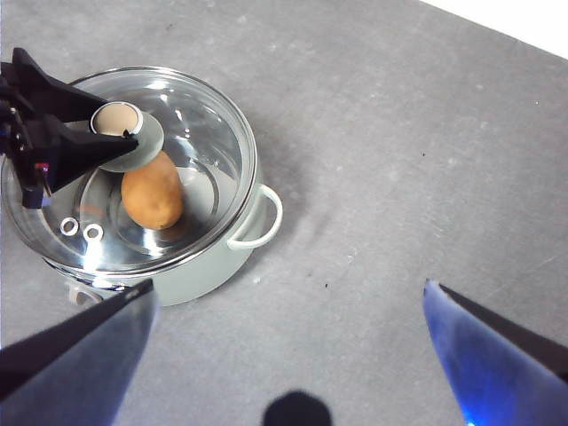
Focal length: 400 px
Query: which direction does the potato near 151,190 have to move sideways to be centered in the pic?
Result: right
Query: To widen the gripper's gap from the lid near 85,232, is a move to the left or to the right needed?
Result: right
